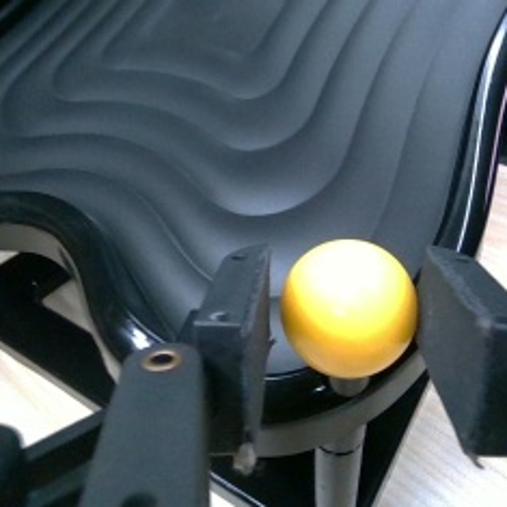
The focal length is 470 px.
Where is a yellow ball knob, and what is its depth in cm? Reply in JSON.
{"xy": [346, 307], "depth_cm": 8.5}
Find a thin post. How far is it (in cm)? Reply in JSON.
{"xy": [333, 464], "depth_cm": 12.3}
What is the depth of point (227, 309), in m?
0.072
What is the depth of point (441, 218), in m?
0.142
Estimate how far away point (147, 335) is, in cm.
13.6
